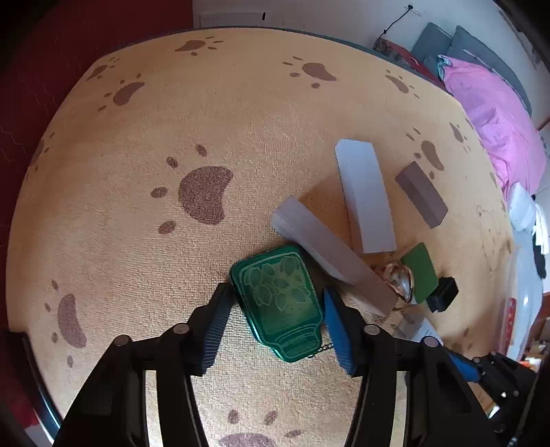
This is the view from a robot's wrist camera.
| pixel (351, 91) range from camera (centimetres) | 19 |
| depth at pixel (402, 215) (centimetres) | 16 |
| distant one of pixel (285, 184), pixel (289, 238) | pixel (285, 184) |
